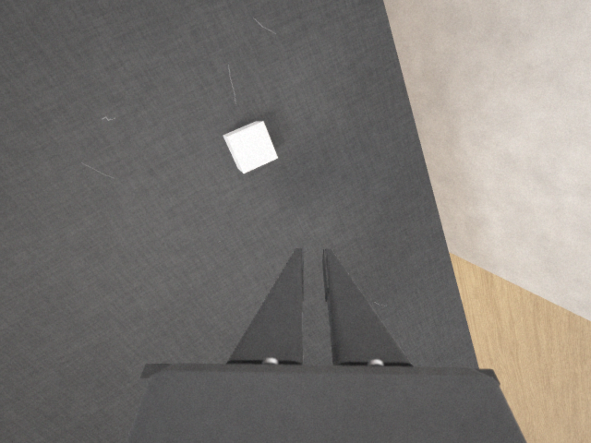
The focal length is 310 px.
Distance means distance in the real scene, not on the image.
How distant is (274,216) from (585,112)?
53.9 cm

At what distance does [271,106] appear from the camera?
25.8 centimetres

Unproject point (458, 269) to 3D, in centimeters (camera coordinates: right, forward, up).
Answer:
(70.7, 133.3, -21.0)

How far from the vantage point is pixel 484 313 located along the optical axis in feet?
4.861

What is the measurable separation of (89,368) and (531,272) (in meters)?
0.906

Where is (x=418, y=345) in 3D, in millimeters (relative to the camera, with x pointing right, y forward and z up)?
(164, 409, -166)

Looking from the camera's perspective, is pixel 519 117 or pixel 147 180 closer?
pixel 147 180

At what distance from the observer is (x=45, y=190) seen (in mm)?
224

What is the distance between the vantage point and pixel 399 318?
38.3 cm

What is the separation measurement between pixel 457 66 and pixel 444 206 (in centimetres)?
41.5

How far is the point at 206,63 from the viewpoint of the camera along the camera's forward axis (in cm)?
23.3

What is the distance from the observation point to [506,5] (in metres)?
0.502

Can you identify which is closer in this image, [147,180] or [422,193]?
[147,180]

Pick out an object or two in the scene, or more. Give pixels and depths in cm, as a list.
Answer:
- cube [250, 146]: 23.3 cm

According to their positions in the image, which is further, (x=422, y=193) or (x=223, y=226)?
(x=422, y=193)

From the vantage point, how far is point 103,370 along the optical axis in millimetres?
277

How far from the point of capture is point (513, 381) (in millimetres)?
1756

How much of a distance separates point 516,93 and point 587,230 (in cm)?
28.9
